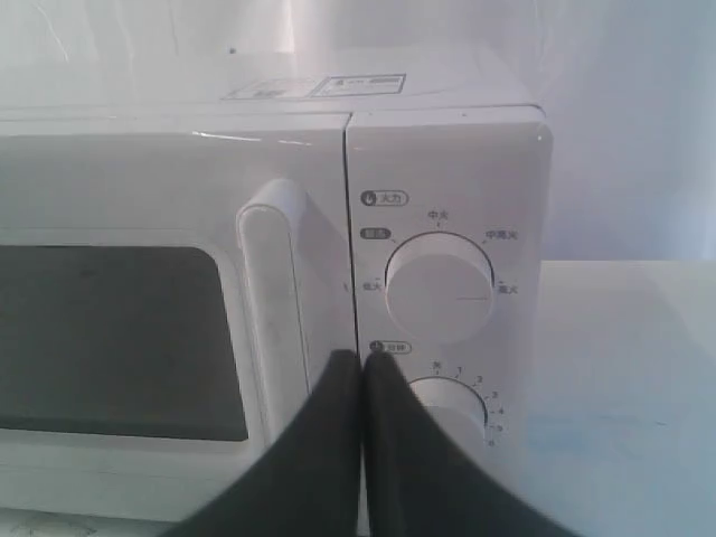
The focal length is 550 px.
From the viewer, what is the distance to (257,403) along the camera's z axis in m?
0.281

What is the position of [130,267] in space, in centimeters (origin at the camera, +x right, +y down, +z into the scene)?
(-10.9, 1.1, 26.7)

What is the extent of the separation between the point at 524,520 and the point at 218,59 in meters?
0.595

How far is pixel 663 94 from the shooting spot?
59.6 cm

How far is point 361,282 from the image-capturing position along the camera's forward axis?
0.799 ft

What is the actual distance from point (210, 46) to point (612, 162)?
46.5 centimetres

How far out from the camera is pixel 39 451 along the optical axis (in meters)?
0.340

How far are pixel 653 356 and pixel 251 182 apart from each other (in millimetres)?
392

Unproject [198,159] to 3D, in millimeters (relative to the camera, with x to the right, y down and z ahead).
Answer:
(-66, -36, 232)

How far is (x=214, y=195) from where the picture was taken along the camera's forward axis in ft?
0.783

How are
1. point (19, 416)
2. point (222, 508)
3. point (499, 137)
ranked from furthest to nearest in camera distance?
point (19, 416), point (499, 137), point (222, 508)

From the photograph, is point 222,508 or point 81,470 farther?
point 81,470

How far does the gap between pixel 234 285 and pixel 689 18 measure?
1.826ft

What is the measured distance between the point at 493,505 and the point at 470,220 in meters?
0.166

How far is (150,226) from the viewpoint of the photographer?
252mm

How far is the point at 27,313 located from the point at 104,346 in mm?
43

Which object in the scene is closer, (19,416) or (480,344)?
(480,344)

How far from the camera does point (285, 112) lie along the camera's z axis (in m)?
0.255

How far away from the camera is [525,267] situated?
231mm

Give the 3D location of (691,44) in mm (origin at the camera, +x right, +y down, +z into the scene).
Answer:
(345, -206, 572)

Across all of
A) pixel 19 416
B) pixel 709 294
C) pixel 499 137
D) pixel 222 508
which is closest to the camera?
pixel 222 508

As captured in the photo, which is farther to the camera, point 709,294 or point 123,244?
point 709,294

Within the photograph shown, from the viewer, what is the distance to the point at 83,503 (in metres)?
0.354
